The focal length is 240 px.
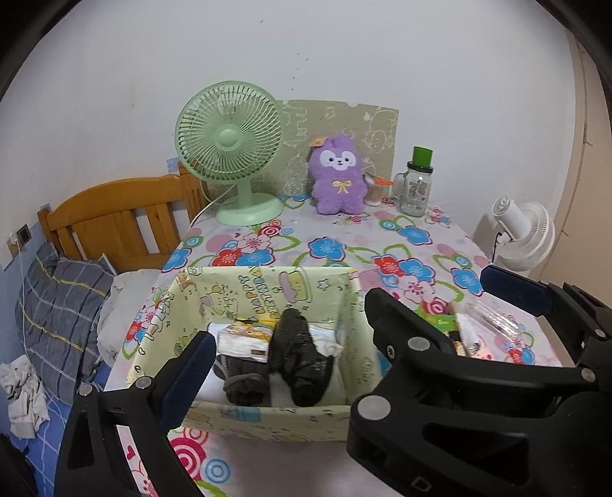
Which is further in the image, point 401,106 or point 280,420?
point 401,106

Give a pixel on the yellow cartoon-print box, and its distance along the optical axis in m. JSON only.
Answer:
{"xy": [264, 417], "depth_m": 0.124}

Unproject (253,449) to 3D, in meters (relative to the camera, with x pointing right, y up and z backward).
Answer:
(-0.053, -0.178, -0.174)

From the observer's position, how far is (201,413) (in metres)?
0.127

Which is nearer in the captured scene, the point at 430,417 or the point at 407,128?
the point at 430,417

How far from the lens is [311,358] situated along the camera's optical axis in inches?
7.10

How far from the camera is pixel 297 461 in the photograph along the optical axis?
167 mm

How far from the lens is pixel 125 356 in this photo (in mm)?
237

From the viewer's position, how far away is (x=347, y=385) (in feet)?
0.651

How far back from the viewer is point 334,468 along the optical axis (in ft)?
0.525

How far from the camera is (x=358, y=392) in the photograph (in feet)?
0.553

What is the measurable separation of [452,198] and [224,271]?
80.1cm

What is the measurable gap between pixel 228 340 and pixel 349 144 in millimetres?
568

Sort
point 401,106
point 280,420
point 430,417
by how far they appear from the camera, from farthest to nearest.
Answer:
1. point 401,106
2. point 280,420
3. point 430,417

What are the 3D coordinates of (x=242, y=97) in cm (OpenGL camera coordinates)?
(-11.9, 30.6, -33.2)

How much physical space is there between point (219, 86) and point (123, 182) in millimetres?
501

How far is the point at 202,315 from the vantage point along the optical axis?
0.265m

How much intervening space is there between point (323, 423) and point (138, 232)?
0.857 metres
